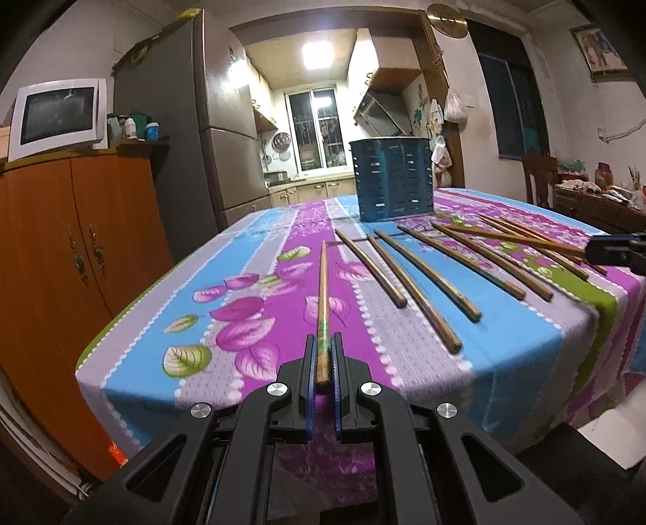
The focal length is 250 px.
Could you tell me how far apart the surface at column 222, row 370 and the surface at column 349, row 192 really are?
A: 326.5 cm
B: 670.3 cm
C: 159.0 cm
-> A
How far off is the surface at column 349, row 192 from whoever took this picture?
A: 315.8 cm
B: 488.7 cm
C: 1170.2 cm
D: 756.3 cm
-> A
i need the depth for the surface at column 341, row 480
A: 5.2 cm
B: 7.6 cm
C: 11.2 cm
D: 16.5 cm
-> C
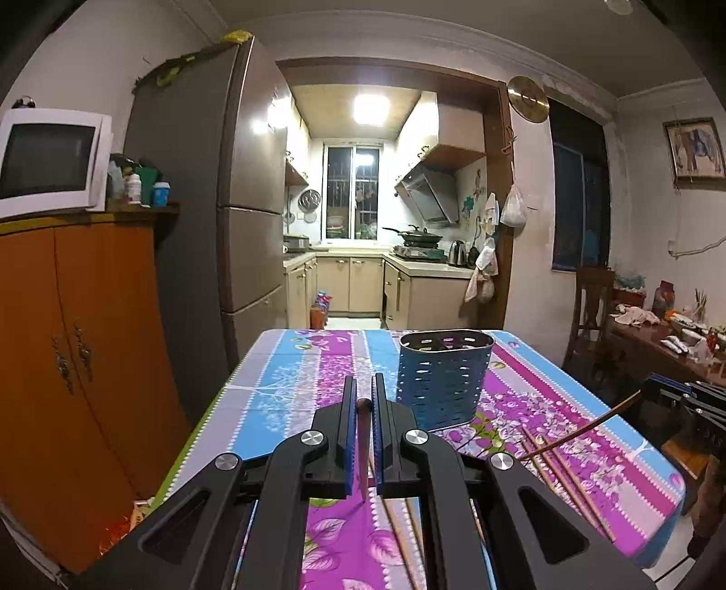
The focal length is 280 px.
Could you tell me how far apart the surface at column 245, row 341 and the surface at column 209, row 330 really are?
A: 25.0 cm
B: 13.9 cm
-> B
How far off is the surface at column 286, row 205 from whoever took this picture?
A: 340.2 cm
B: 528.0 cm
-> A
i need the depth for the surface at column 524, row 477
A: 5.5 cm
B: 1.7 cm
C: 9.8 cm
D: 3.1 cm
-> A
